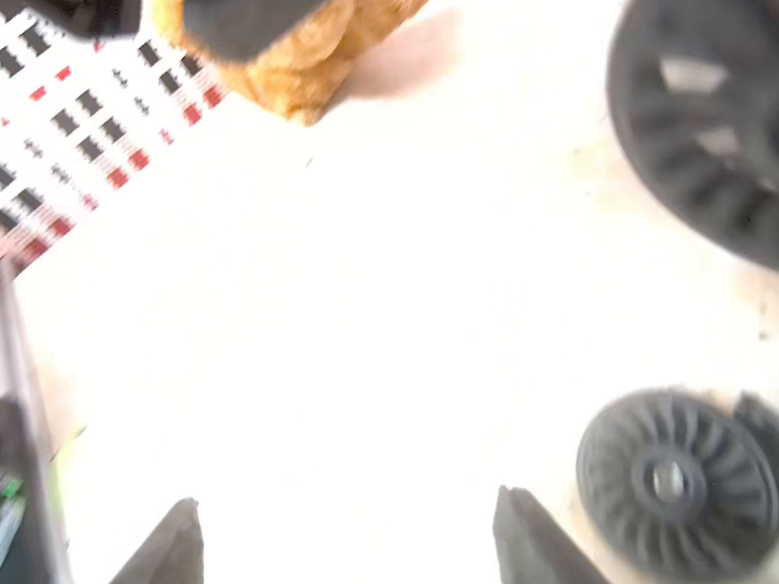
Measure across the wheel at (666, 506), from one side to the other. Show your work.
Actual size ≈ 5.7 cm
Opposite edges: (629, 559), (730, 418)
Apparent size = √((730 - 629)² + (559 - 418)²) = 173 px
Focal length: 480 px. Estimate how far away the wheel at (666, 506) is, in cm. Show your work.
Depth = focal length · actual size / apparent size = 480 · 5.7 / 173 = 15.8 cm
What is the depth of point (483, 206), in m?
0.299
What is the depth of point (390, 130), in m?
0.386
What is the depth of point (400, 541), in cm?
20.6
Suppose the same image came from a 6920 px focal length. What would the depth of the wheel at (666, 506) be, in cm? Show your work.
Depth = focal length · actual size / apparent size = 6920 · 5.7 / 173 = 228.0 cm
